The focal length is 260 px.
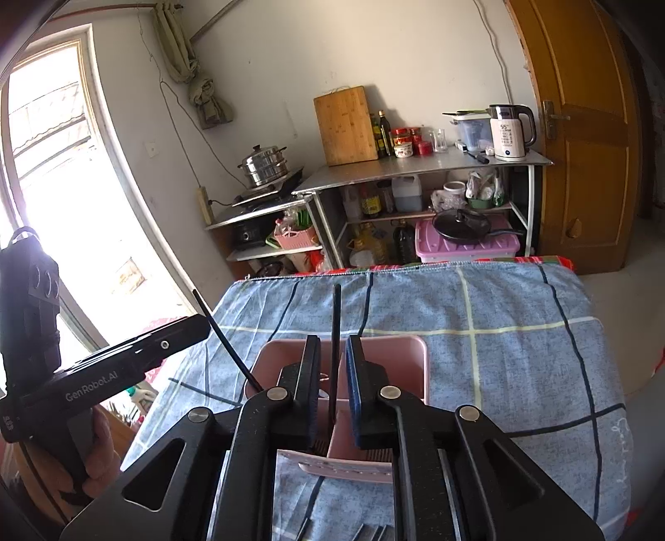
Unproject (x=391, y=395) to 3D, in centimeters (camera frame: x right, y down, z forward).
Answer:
(2.0, 3.8, 7.6)

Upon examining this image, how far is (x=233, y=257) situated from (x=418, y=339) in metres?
1.556

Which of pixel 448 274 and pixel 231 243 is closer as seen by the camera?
pixel 448 274

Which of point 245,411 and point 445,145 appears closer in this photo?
point 245,411

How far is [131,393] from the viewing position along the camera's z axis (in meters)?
0.898

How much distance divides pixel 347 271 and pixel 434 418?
479 mm

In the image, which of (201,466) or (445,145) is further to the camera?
(445,145)

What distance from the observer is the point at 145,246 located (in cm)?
120.4

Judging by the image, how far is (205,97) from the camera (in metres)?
1.206

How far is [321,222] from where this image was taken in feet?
4.070

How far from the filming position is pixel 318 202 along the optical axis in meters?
1.172

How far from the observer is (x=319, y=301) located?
1.584 feet

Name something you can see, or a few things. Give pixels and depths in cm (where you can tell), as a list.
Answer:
- window (42,187)
- pink utensil basket (418,354): 18.7 cm

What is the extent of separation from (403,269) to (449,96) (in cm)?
120.5

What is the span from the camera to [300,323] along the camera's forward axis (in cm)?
45.2

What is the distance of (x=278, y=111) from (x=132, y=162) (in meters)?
0.922

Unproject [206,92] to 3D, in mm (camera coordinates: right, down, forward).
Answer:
(-809, -1215, 1187)

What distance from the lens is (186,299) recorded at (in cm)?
140.1
